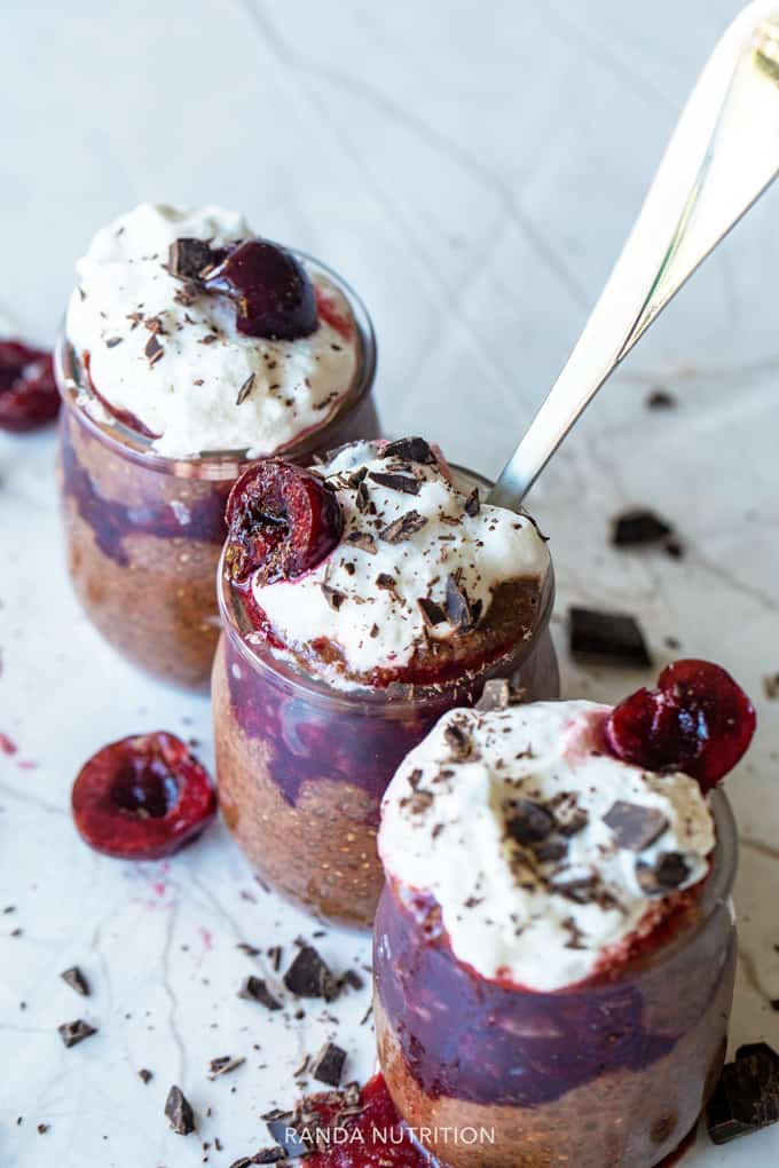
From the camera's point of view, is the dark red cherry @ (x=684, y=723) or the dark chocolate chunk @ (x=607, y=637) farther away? The dark chocolate chunk.
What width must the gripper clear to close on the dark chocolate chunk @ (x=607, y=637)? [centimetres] 1.1cm.
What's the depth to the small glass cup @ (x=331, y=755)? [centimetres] 44.3cm.
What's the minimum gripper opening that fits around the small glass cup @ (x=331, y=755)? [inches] 2.6in.
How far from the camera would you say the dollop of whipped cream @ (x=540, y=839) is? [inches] 15.6in.
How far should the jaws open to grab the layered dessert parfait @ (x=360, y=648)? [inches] 2.6in.
